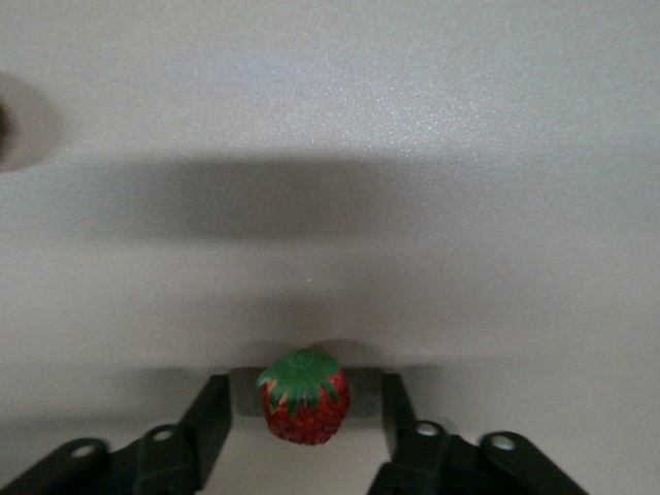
depth of the spot at pixel 572,304
(Unit: cm)
15 cm

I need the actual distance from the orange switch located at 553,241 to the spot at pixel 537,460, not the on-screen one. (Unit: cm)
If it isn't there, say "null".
null

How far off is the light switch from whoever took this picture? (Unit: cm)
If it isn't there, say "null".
null

Where in the image do you see the strawberry, and how far from the camera (in cm)? If it isn't there, say "null".
303,397, 14 cm

Tell me the distance from the viewpoint to the spot at pixel 234,258. (Unit: cm)
14 cm

